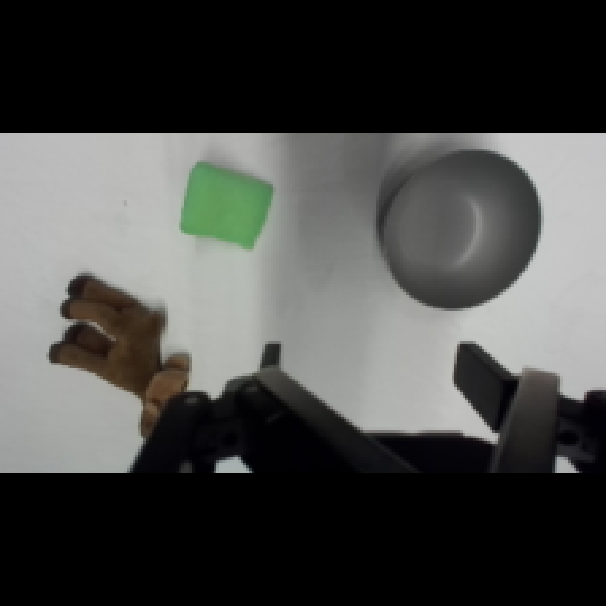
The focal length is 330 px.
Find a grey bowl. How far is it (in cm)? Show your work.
Pixel: (466, 225)
Opposite edges: (411, 177), (515, 281)
Size in pixels = √((515 − 411)² + (281 − 177)²) = 147 px
True size ≈ 17.4 cm
Depth = focal length × true size ÷ size in pixels = 330 × 17.4 ÷ 147 = 39.1 cm
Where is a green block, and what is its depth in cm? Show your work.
Pixel: (223, 204)
Opposite edges: (188, 196), (266, 218)
Size in pixels = √((266 − 188)² + (218 − 196)²) = 81 px
True size ≈ 9.3 cm
Depth = focal length × true size ÷ size in pixels = 330 × 9.3 ÷ 81 = 37.9 cm
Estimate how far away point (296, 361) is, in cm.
47.4
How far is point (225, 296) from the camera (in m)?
0.443
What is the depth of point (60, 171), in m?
0.393
